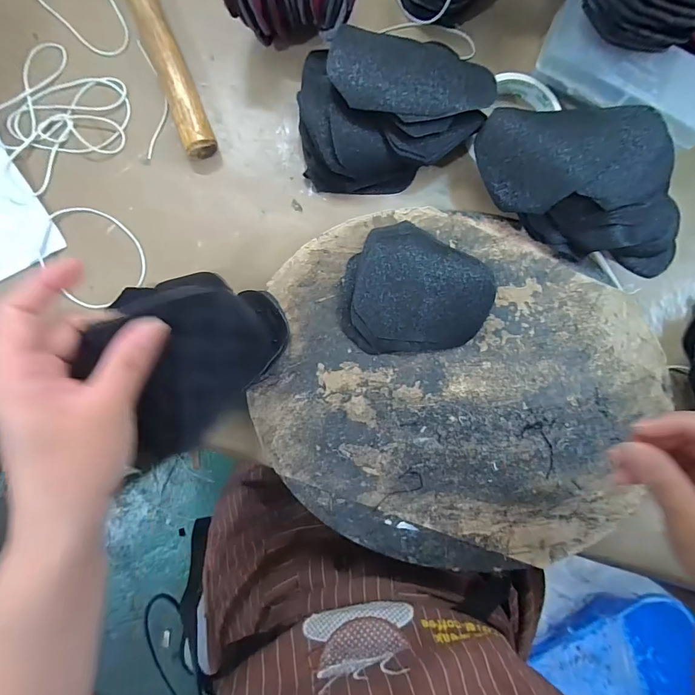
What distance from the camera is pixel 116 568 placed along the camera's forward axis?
90.3cm

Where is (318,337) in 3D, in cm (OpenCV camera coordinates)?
(-2.3, -0.8, 30.1)

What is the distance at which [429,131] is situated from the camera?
298 mm

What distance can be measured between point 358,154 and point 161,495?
3.066 ft

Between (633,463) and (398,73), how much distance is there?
1.039 feet

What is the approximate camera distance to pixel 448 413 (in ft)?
1.006

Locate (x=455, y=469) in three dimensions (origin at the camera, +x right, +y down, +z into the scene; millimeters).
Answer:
(86, 97, 302)

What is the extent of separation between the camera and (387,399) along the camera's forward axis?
0.992 ft

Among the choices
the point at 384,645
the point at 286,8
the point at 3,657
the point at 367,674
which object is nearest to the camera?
the point at 3,657

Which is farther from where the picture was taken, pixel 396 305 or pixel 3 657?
pixel 396 305

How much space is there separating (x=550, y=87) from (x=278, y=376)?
0.354 m

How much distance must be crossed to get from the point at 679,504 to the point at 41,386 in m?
0.349

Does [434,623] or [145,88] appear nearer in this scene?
[434,623]

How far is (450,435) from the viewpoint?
304 millimetres

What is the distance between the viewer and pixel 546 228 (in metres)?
0.320

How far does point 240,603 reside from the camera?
0.352 m

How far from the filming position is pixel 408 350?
1.003 feet

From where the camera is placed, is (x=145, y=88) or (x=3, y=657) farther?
(x=145, y=88)

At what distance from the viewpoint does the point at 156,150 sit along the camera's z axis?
31.4 cm

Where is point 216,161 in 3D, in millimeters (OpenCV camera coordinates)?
(-111, -157, 319)

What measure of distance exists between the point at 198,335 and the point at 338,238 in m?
0.144

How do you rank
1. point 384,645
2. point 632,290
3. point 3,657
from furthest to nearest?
point 632,290 → point 384,645 → point 3,657
